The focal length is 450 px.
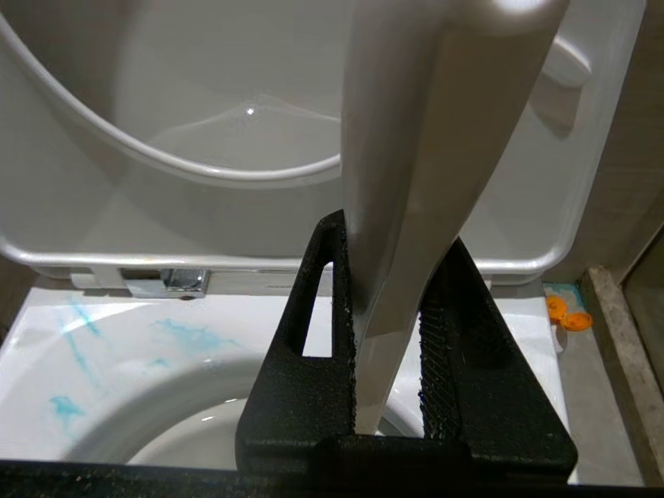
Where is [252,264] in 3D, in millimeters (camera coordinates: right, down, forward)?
(-56, 11, 314)

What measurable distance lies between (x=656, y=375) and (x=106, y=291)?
0.78 meters

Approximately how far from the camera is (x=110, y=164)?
26.9 cm

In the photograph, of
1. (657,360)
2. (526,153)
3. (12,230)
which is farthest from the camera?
(657,360)

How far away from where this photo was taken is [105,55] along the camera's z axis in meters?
0.25

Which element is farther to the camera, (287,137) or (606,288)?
(606,288)

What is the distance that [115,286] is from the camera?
1.125 ft

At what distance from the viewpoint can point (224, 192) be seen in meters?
0.28

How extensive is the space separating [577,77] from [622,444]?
64.8 cm

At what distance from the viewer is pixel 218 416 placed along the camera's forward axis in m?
0.35

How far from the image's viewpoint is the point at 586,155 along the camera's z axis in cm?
24.3

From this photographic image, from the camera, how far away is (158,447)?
33.9 cm

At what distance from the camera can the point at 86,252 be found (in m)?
0.32

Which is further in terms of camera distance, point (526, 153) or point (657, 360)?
point (657, 360)

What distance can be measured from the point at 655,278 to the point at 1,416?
0.91 meters

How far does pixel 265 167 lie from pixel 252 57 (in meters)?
0.06

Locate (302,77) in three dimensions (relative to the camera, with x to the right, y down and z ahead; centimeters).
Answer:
(-1.7, -9.7, 25.2)
